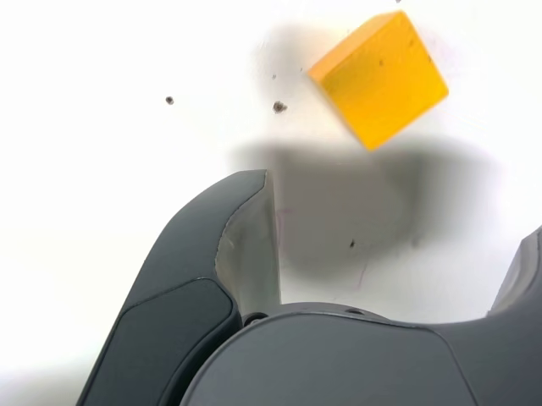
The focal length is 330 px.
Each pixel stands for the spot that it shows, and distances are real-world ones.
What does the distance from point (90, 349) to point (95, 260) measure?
0.087m

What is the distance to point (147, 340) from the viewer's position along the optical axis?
0.209 feet

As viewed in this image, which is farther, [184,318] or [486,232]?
[486,232]

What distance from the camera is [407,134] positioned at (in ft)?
0.602

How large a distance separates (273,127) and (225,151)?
3.0 cm

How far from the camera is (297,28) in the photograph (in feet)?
0.520

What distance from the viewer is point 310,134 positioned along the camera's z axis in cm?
18.2

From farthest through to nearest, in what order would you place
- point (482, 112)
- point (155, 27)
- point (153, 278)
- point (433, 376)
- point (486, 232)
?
point (486, 232) → point (482, 112) → point (155, 27) → point (153, 278) → point (433, 376)

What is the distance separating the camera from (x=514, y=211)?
0.679 ft

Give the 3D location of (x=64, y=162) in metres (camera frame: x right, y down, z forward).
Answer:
(-0.115, -0.023, 0.185)

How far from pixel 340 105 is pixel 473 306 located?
19.9 cm

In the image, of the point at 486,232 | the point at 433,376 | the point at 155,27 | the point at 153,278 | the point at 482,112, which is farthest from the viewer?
the point at 486,232

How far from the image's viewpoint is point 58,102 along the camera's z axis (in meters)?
0.170

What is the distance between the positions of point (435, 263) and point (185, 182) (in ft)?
0.569

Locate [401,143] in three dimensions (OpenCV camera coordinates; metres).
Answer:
(0.075, -0.034, 0.186)

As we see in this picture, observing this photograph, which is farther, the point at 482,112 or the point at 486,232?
the point at 486,232

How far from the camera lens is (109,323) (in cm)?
23.8

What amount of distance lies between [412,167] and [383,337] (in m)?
0.157

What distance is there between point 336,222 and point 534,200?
0.124m

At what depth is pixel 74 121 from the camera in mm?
175

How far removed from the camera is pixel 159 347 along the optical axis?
62 mm

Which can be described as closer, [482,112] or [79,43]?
[79,43]

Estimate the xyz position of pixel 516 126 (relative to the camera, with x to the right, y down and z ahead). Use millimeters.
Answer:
(139, -43, 183)
